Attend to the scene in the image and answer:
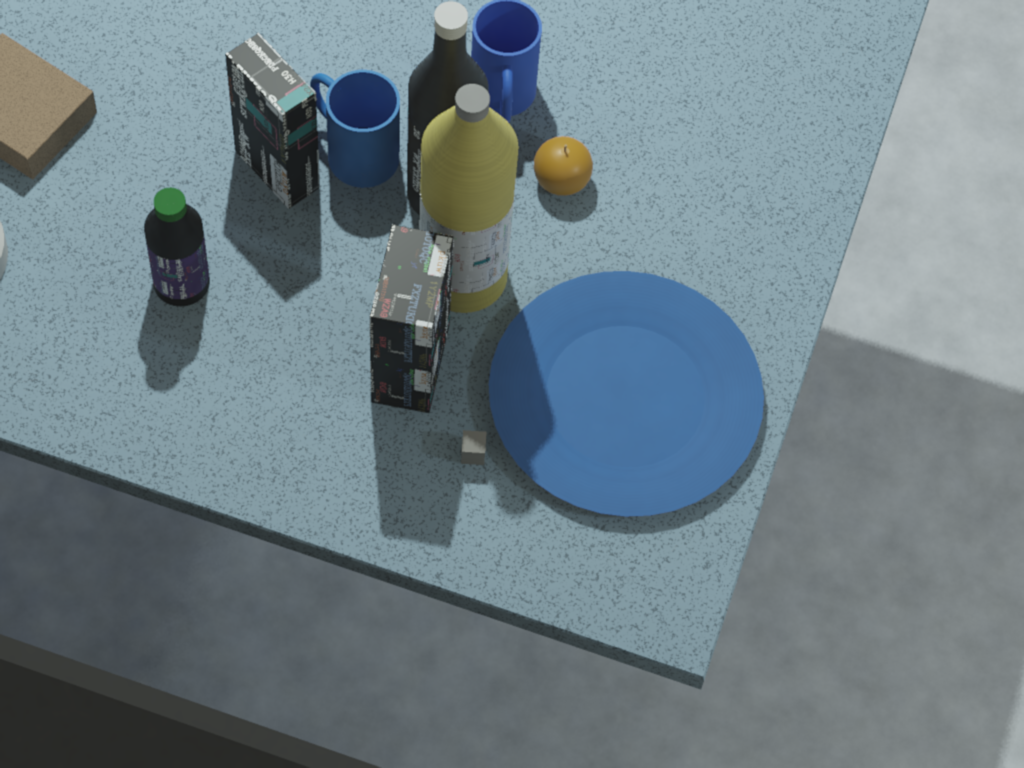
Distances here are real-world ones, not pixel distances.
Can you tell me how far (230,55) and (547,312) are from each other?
39.4 centimetres

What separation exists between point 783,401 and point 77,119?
761mm

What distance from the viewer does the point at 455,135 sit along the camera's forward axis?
2204 mm

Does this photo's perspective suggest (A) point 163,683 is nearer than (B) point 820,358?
Yes

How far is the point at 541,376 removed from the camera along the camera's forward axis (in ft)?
7.88

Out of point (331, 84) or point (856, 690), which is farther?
point (856, 690)

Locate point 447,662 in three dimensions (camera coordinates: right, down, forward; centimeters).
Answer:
(-7.6, 32.8, 292.2)

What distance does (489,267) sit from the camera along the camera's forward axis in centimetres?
237.0

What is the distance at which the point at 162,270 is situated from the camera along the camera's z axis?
2367 mm

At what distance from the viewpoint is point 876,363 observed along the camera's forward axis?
313.2cm

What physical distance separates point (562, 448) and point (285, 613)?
691mm

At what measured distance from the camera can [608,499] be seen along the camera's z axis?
7.664 feet

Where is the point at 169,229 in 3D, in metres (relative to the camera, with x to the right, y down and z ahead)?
(-0.320, -0.144, 2.316)

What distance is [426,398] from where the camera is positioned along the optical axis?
2356 millimetres

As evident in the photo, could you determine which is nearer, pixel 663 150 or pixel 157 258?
pixel 157 258

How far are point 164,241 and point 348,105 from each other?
26.9cm

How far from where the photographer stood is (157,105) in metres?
2.53
